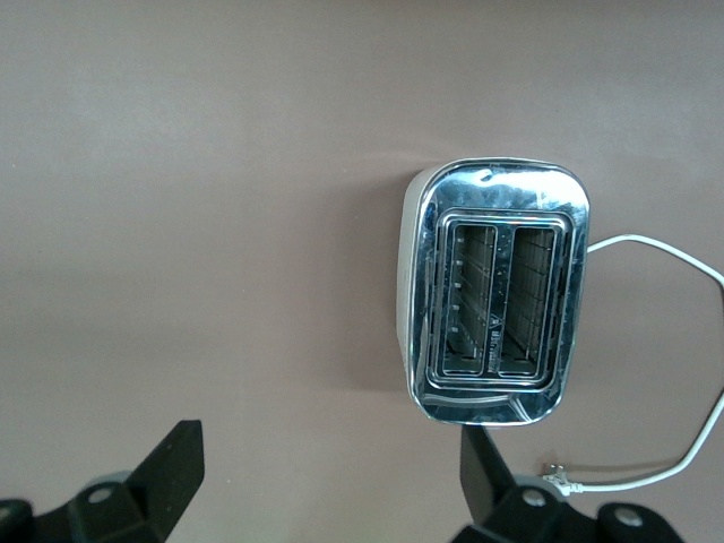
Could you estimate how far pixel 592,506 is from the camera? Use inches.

24.9 inches

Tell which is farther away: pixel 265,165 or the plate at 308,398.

I can't spot any plate.

